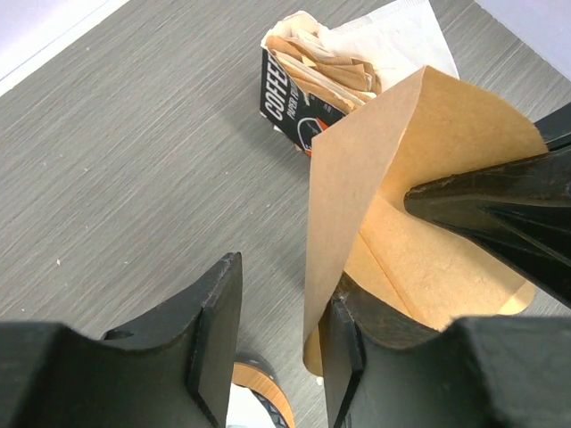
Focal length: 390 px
The camera is separated from the spot at pixel <533, 64> by 52.6 cm.
The spot at pixel <219, 247> has a depth from the camera of 44.7 cm.
Along the camera's viewing axis, the spot at pixel <118, 91> is 48.2 cm out.
Looking through the camera, the spot at pixel <478, 42> is about 52.9 cm away.
The spot at pixel <478, 42> and the spot at pixel <219, 247> are 44.6 cm apart.
The distance from the camera to the spot at pixel <66, 265> is 43.2 cm.
